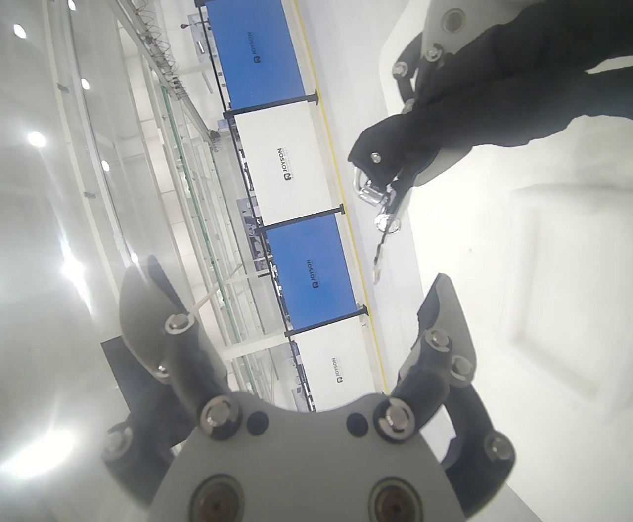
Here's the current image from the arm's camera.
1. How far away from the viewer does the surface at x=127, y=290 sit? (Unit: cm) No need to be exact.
9 cm
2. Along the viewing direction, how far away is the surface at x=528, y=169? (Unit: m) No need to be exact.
0.30 m
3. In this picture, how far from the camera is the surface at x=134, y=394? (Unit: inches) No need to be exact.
123 in
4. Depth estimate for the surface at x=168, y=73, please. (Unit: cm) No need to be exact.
427 cm
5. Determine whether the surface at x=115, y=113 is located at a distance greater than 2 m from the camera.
Yep
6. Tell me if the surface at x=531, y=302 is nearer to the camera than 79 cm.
Yep
